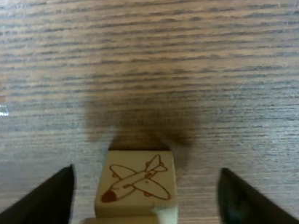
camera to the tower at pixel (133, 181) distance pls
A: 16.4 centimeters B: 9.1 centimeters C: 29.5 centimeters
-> B
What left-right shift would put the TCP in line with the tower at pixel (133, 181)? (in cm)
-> left: 0.5 centimeters
